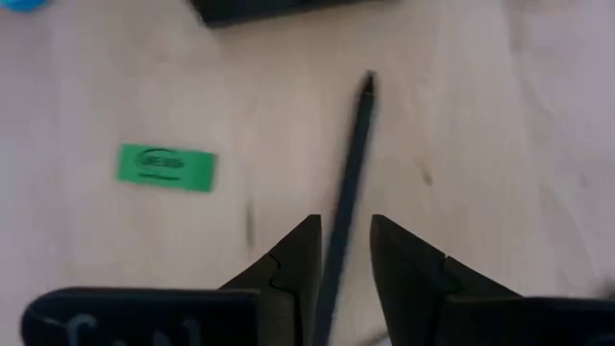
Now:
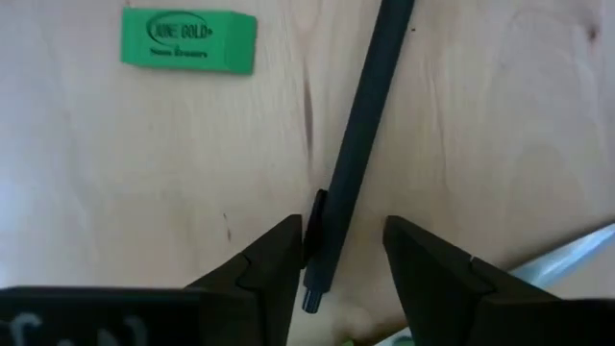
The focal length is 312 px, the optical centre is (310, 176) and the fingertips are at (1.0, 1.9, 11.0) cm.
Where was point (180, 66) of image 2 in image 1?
[159, 185]
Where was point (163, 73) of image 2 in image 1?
[146, 187]
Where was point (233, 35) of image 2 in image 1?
[199, 167]
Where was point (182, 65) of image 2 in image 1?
[160, 184]
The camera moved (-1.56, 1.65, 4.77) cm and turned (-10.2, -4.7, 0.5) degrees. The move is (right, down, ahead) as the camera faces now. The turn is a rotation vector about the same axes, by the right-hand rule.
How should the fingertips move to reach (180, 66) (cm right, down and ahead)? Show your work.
Match in image 1: (159, 185)
Lens distortion: small
Corrected for the turn = (159, 185) rotated by (10.2, 4.7, -0.5) degrees = (188, 131)
Shift in y = 131 - 66 = 65 px
Pixels from centre = 131 - 176 = -45 px
Depth = (focal length × move down - pixels from centre × move ahead) / shift = (312 × 1.65 - (-45) × 4.77) / 65 = (514.8 - (-214.65)) / 65 = 729.45 / 65 = 11.2 cm
Right of the camera = (x - centre x) × depth / focal length = (180 - 310) × 11.2 / 312 = -4.7 cm
Down from the camera = (y - centre y) × depth / focal length = (66 - 176) × 11.2 / 312 = -3.9 cm
Offset = (right, down, depth) - fingertips = (-4.7, -3.9, 11.2) - (1.0, 1.9, 11.0) = (-5.7, -5.8, 0.2) cm
If I closed now, would that point be between the fingertips? no
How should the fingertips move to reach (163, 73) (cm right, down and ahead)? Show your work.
Match in image 1: (146, 187)
Lens distortion: small
Corrected for the turn = (146, 187) rotated by (10.2, 4.7, -0.5) degrees = (176, 133)
Shift in y = 133 - 73 = 60 px
Pixels from centre = 133 - 176 = -43 px
Depth = (focal length × move down - pixels from centre × move ahead) / shift = (312 × 1.65 - (-43) × 4.77) / 60 = (514.8 - (-205.11)) / 60 = 719.91 / 60 = 12.0 cm
Right of the camera = (x - centre x) × depth / focal length = (163 - 310) × 12.0 / 312 = -5.7 cm
Down from the camera = (y - centre y) × depth / focal length = (73 - 176) × 12.0 / 312 = -4.0 cm
Offset = (right, down, depth) - fingertips = (-5.7, -4.0, 12.0) - (1.0, 1.9, 11.0) = (-6.7, -5.9, 1.0) cm
If I closed now, would that point be between the fingertips? no
